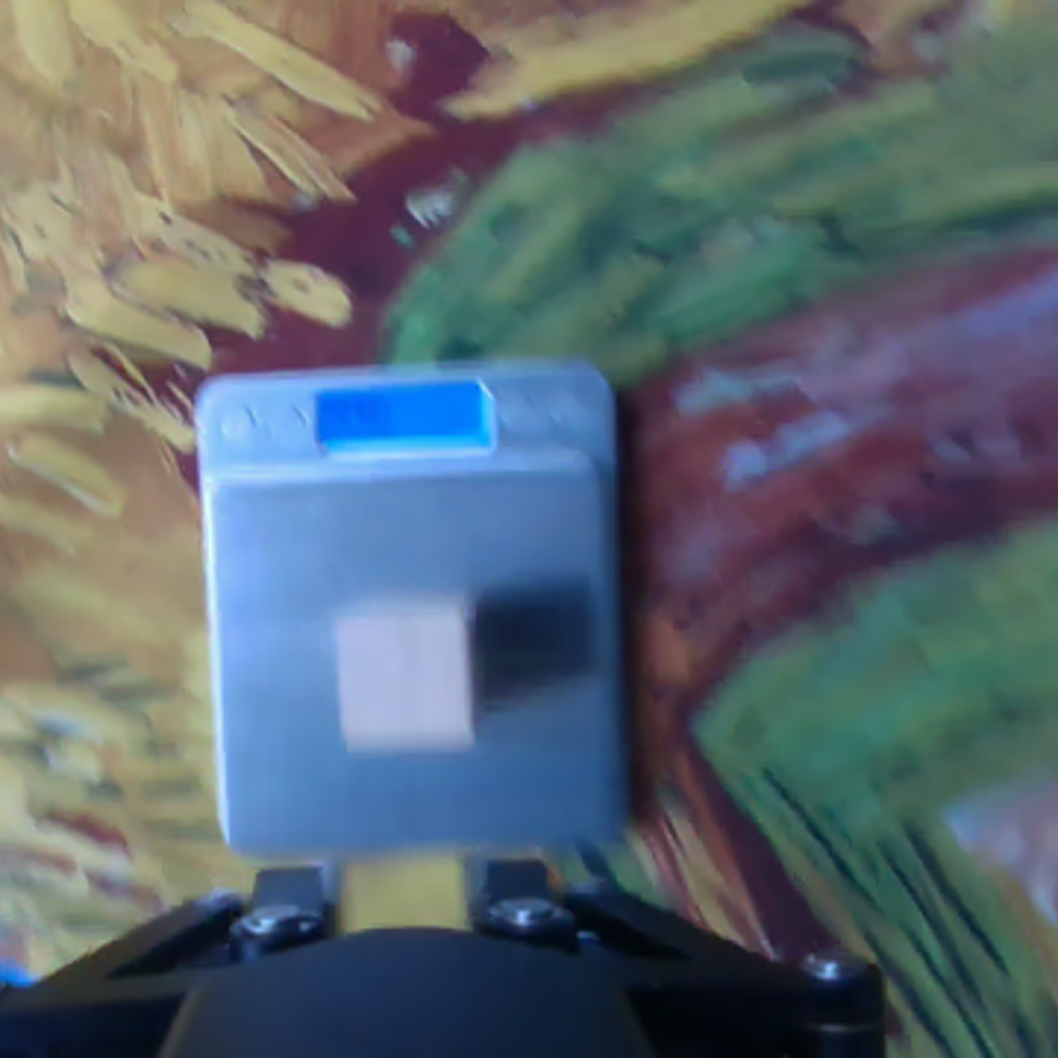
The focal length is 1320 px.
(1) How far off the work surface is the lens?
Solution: 34.1 cm
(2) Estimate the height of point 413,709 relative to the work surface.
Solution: 1.8 cm
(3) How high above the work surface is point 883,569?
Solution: 0.0 cm
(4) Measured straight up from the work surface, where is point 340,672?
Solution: 1.7 cm
